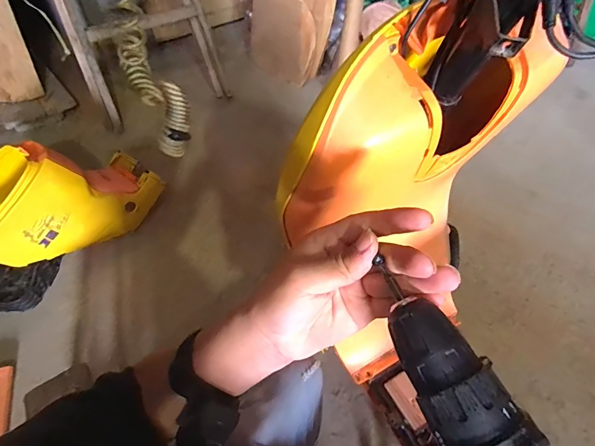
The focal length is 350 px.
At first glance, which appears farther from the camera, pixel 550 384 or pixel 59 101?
pixel 59 101

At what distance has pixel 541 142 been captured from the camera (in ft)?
5.29

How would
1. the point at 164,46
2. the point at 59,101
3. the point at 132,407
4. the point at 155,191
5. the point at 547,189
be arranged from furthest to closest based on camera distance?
the point at 164,46, the point at 59,101, the point at 547,189, the point at 155,191, the point at 132,407

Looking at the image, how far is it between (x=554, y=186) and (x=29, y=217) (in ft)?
6.07

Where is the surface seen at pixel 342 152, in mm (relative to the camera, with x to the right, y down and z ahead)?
(37, -59, 290)

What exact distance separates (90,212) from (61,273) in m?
0.24

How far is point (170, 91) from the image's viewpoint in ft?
0.87

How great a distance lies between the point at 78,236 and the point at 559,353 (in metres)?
1.50

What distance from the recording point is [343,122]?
283 mm

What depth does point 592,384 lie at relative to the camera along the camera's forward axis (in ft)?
3.12

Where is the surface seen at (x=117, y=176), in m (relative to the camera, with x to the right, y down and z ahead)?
(-0.612, -0.156, 1.166)

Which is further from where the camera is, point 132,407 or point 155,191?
point 155,191

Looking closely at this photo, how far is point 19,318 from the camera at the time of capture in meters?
1.05

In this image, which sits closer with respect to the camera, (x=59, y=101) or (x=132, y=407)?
(x=132, y=407)

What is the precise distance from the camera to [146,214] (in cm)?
130.2

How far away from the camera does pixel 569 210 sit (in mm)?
1359

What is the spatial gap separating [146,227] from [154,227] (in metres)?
0.03

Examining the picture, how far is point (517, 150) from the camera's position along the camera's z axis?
1.51 m

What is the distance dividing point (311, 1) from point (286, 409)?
1.90 metres

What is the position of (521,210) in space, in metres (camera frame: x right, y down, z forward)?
(0.840, -0.047, 1.328)

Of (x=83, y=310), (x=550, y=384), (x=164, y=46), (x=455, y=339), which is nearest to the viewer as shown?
(x=455, y=339)

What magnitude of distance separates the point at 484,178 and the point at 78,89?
1993 millimetres

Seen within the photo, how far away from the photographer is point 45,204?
0.98 meters
